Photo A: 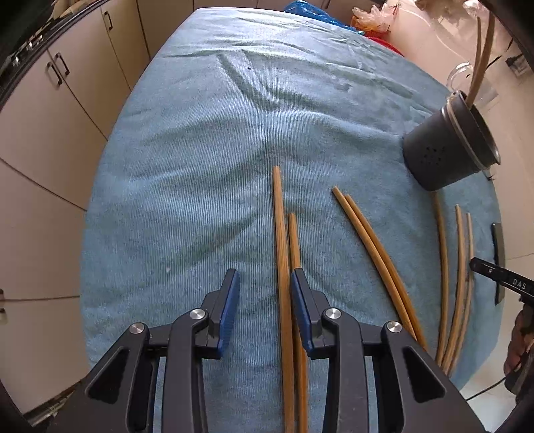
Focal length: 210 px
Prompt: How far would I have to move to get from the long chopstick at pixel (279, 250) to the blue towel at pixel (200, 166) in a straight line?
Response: 8.2 cm.

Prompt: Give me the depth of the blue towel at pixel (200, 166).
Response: 13.9 cm.

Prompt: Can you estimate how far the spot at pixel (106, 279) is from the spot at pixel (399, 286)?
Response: 22.5 cm.

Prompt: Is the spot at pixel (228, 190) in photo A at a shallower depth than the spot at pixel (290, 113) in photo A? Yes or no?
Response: Yes.

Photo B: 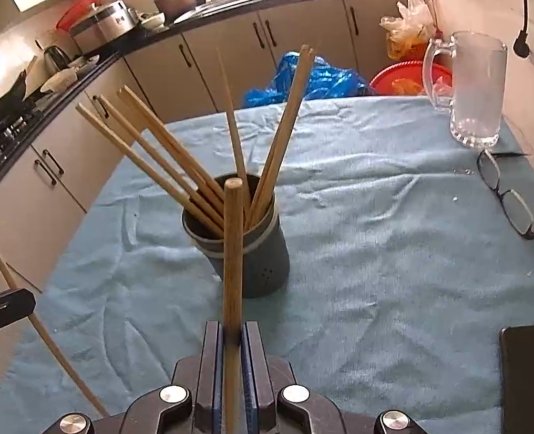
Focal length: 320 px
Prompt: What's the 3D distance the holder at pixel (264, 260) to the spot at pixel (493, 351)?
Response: 23.0 cm.

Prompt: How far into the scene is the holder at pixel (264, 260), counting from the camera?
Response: 28.0 cm.

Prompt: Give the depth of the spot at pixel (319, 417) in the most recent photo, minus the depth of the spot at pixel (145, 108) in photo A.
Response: -7.7 cm.

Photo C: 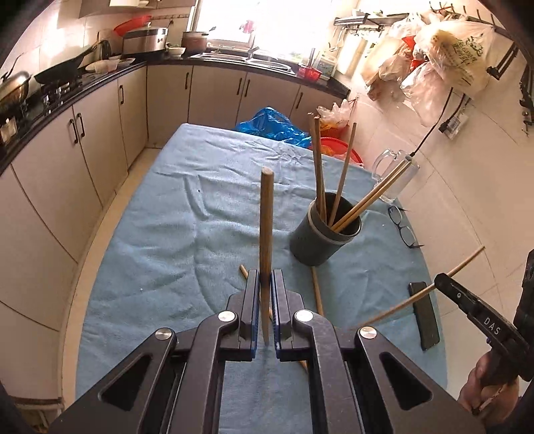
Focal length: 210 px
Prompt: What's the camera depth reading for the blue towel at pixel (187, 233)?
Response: 30.6 cm.

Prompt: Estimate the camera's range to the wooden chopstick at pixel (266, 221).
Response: 10.2 cm.

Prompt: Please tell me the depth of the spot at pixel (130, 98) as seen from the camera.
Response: 90.9 cm.

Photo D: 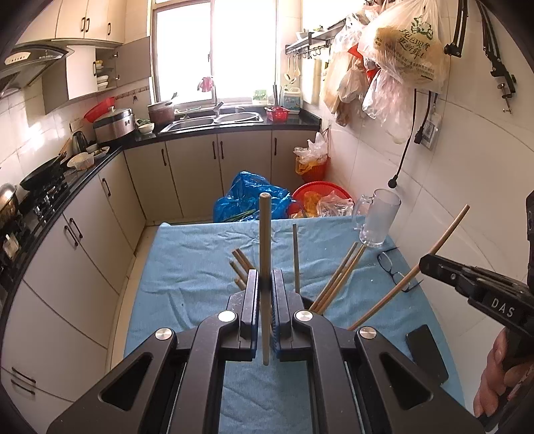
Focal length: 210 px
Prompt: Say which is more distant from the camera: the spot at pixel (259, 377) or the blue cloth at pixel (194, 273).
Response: The blue cloth at pixel (194, 273).

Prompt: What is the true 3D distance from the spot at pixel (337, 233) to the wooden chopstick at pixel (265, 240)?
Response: 50.7 cm.

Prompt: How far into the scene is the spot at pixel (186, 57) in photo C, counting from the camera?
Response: 98.3 cm.

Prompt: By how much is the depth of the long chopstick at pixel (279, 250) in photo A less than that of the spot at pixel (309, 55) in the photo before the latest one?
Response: 118.3 cm.

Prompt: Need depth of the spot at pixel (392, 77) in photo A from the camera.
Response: 23.1 cm.

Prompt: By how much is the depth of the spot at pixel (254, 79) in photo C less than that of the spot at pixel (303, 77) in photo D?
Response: 20.7 cm.

